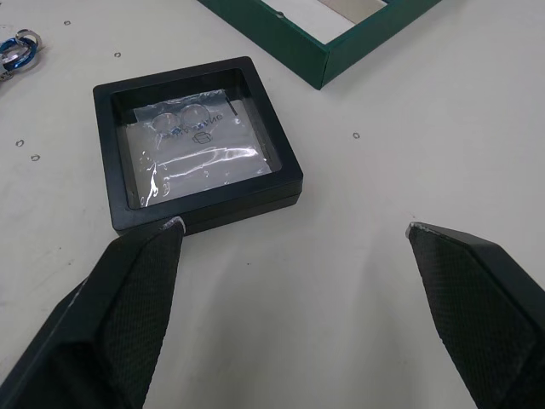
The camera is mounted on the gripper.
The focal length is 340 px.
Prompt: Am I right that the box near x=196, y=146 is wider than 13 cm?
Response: No.

